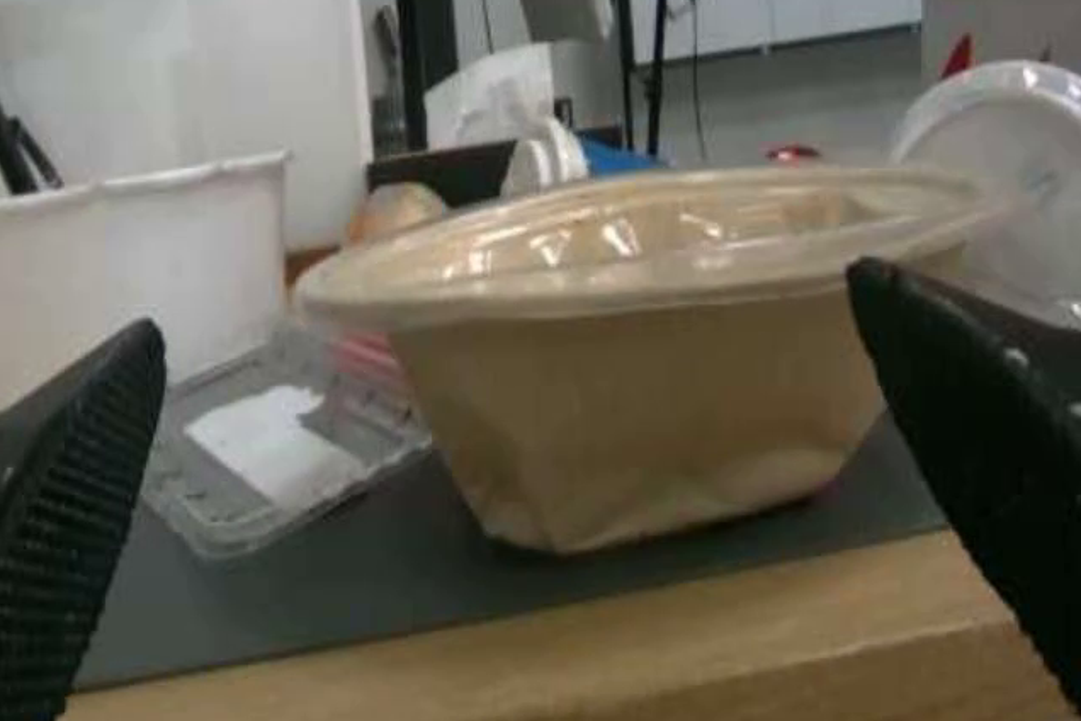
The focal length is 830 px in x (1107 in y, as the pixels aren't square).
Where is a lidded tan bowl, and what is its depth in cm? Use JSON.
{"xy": [638, 354], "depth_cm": 19.6}
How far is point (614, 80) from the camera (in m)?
2.895
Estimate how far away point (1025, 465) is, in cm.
8.7
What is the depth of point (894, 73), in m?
3.070
